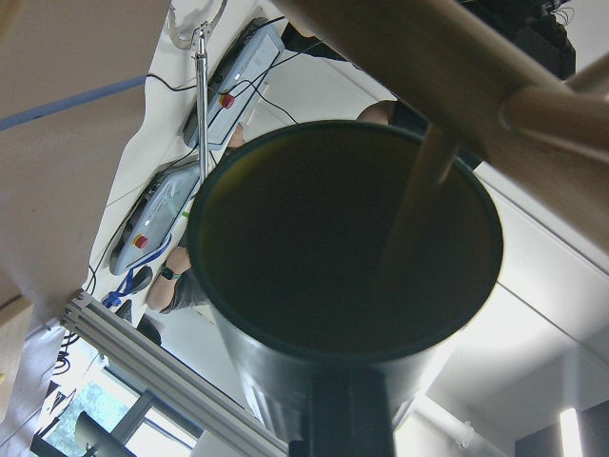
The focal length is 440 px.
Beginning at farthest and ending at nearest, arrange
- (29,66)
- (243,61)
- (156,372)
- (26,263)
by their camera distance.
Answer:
(243,61) → (156,372) → (26,263) → (29,66)

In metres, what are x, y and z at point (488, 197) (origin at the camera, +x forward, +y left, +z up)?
(0.121, -0.050, 0.009)

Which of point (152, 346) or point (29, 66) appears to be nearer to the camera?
point (29, 66)

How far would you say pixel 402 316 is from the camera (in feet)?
0.507

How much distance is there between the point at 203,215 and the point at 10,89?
0.255 meters

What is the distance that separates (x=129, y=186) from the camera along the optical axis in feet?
2.805

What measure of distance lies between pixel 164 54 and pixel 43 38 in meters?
0.377

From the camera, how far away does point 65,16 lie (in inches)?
11.68

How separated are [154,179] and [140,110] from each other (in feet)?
1.633

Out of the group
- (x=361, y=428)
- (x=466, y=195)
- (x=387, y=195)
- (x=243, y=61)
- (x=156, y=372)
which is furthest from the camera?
(x=243, y=61)

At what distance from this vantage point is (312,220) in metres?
0.159

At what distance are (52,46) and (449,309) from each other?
0.314 metres

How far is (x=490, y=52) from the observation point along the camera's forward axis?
0.100m

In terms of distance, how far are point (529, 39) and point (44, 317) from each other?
3.094 feet

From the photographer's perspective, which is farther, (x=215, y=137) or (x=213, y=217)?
(x=215, y=137)

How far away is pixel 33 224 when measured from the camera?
0.431 m

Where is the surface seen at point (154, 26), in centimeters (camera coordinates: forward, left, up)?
(39.4, 13.4, 18.3)

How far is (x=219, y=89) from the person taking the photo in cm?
85.7

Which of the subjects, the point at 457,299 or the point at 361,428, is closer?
the point at 361,428

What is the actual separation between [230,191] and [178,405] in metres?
0.602

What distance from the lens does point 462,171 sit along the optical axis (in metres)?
0.126

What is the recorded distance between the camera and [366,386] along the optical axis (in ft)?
0.303

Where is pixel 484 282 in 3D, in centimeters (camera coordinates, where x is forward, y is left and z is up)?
(11.6, -4.7, -1.3)
